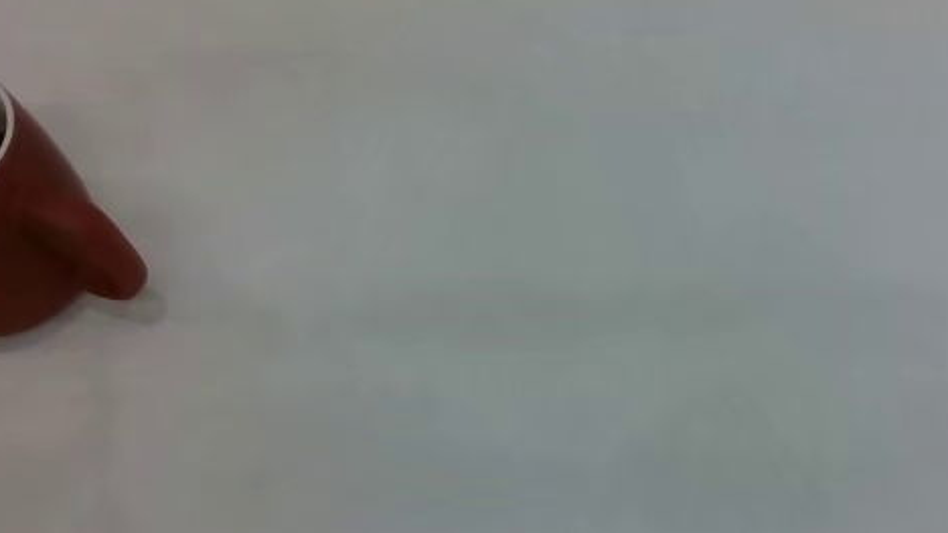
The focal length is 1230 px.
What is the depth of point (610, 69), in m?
0.633
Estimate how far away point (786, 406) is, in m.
0.535
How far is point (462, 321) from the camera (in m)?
0.557
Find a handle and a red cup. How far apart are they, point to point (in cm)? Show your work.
Handle: pixel (69, 223), depth ≈ 49.3 cm
Red cup: pixel (29, 242), depth ≈ 49.7 cm
Gap in the image plane ≈ 1.9 cm
Depth gap = 49.7 − 49.3 = 0.4 cm
Straight-line distance = √(gap in the image plane² + depth gap²) = √(1.9² + 0.4²) = 1.9 cm
